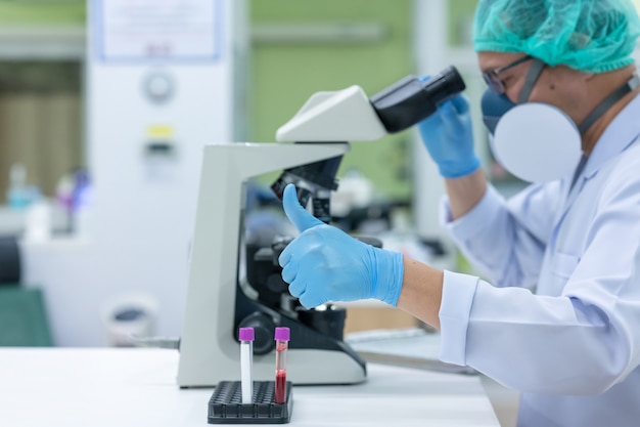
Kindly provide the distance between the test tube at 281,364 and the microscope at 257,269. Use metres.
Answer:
0.16 meters
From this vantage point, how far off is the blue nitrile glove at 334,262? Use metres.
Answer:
Estimated at 1.21 meters.
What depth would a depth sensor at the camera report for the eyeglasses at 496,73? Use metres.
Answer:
1.45 meters or so.
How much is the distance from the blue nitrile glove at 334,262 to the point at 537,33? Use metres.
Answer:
My estimate is 0.40 meters.
